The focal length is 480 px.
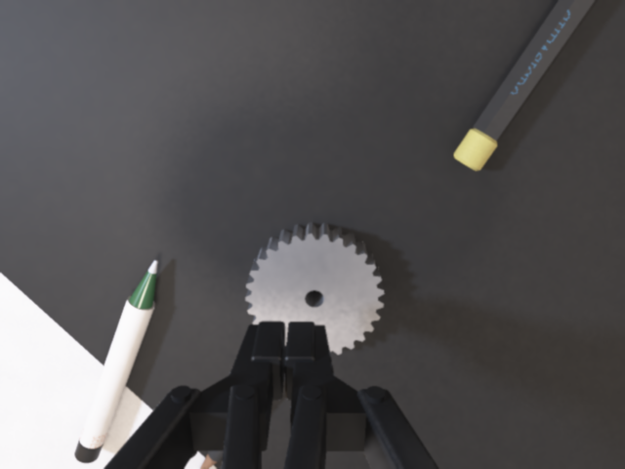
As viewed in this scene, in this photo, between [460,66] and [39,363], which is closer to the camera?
[460,66]

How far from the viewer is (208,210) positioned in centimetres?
18.3

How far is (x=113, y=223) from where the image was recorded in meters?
0.185

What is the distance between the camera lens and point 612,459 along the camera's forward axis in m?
0.219

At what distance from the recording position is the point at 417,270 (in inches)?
7.44

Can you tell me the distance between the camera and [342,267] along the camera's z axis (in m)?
0.175

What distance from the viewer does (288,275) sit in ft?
0.580

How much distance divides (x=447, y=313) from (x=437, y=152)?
6.6cm

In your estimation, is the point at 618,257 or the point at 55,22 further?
the point at 618,257

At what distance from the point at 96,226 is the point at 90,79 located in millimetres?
54

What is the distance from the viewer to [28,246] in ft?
0.621

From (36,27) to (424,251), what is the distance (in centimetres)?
15.9

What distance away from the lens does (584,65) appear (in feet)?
0.532

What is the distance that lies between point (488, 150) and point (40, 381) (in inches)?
8.24

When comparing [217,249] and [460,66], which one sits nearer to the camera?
[460,66]

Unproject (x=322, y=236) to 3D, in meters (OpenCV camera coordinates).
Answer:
(0.004, 0.001, 0.171)

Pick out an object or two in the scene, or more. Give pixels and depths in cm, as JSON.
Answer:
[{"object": "gear", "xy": [320, 272], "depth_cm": 17.6}, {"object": "pencil", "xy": [522, 81], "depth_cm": 15.5}, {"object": "pen", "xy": [117, 368], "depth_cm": 19.5}]

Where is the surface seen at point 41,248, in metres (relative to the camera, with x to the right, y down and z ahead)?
(-0.107, 0.006, 0.190)
